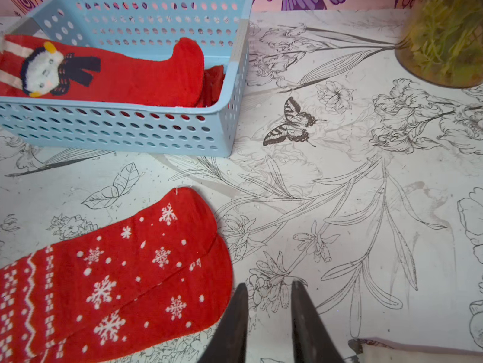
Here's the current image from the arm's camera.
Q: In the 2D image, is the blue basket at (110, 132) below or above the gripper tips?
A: above
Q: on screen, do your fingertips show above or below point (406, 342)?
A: above
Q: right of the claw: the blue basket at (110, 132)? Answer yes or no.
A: no
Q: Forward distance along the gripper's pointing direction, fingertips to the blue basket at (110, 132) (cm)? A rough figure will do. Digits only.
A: 16
